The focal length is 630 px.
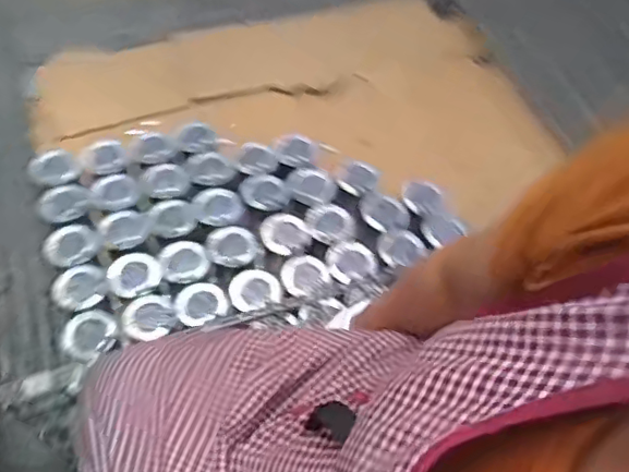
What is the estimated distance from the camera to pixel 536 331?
28.6cm

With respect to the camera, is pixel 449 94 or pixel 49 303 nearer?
pixel 49 303

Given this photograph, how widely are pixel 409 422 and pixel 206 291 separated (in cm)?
84.5

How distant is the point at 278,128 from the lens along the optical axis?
1559 mm

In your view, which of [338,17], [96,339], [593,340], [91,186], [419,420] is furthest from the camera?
[338,17]

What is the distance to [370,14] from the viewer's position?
1511 millimetres

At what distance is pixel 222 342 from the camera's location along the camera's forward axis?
0.599m

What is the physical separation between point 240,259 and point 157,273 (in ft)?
0.510

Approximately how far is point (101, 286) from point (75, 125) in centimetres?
48.0

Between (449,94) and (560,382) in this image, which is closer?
(560,382)

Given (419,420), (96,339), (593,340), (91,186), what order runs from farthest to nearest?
1. (91,186)
2. (96,339)
3. (419,420)
4. (593,340)

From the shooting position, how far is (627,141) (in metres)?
0.279

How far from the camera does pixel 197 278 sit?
1158 millimetres

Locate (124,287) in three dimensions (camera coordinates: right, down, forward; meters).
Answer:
(-0.349, 0.094, 1.149)

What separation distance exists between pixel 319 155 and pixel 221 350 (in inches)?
30.78

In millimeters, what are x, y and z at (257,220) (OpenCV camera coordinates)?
(-111, -30, 1220)

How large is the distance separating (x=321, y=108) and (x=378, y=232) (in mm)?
476

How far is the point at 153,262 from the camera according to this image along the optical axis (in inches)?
46.00

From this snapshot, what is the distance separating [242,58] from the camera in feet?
4.889

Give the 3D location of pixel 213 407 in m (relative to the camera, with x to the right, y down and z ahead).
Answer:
(-0.091, 0.154, 0.561)

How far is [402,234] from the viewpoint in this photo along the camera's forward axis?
3.894 feet

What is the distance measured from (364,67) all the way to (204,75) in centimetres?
38.5

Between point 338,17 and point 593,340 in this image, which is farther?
point 338,17
